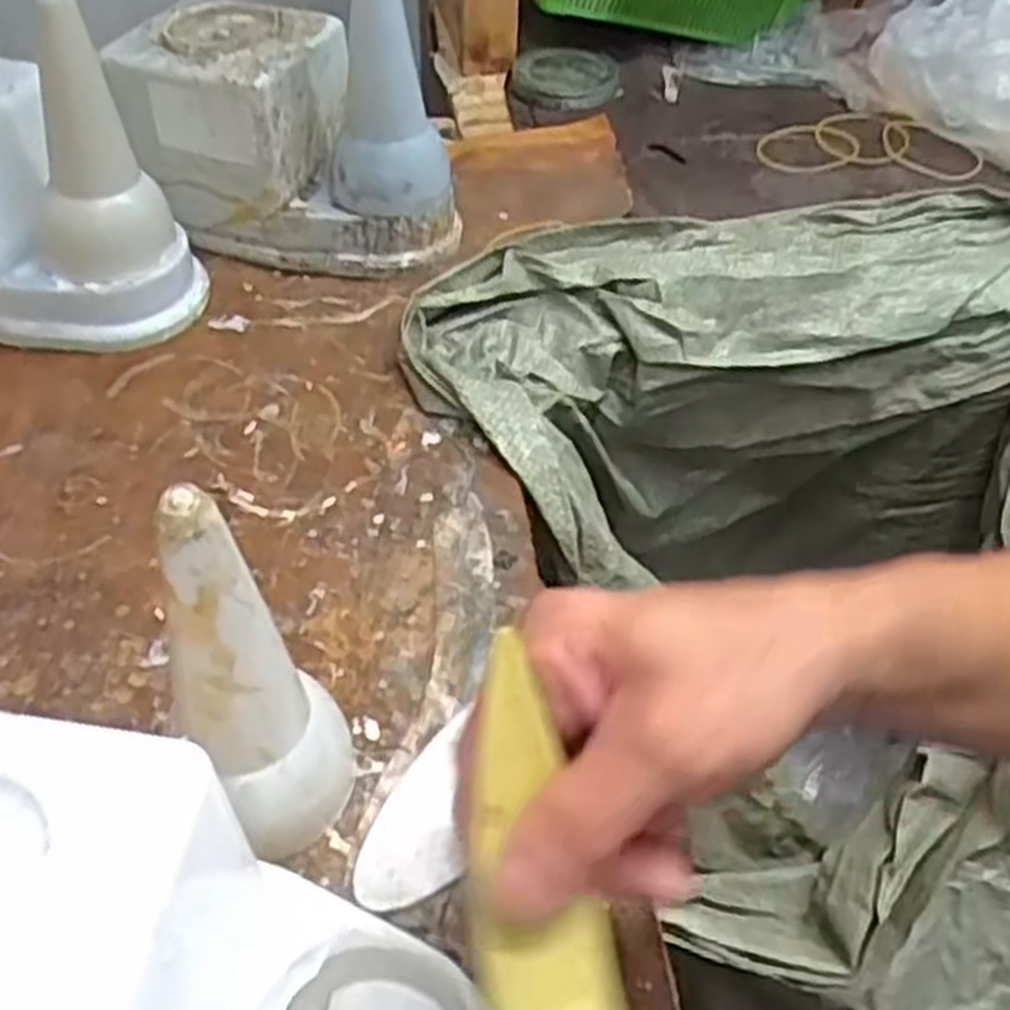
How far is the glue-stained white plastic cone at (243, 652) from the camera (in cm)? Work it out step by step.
Edges: (155, 514), (338, 818)
True span ≈ 11.5 cm
Span in pixels = √((338 - 155)² + (818 - 514)²) = 355 px
Focal length ≈ 1060 px
Distance = focal length · true span / span in pixels = 1060 · 11.5 / 355 = 34.3 cm
